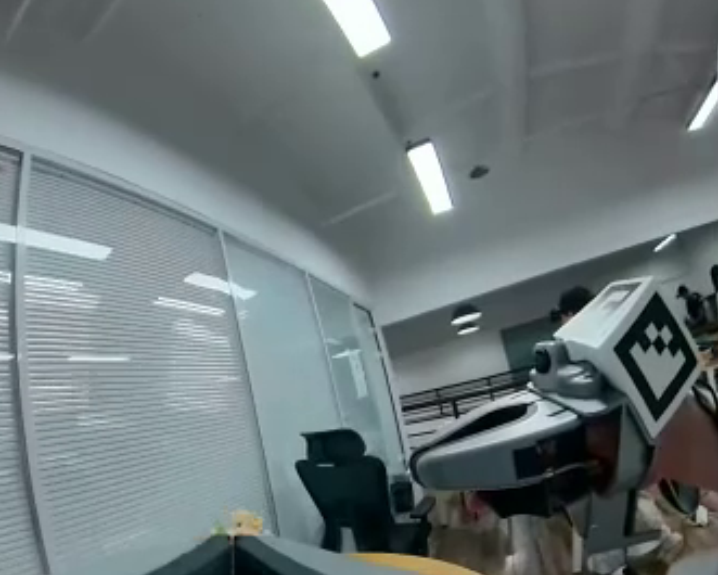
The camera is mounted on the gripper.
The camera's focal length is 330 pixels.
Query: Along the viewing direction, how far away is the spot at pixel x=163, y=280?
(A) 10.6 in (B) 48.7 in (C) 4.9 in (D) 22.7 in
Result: B
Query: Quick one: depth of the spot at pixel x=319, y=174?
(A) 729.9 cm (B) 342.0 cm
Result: B
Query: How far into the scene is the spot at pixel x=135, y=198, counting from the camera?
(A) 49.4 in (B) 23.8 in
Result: A
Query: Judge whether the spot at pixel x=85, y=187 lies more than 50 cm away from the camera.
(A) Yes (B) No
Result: A
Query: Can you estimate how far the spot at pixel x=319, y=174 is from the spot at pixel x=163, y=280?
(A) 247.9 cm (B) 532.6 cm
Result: A
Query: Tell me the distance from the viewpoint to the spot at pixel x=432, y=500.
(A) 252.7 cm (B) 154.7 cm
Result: B
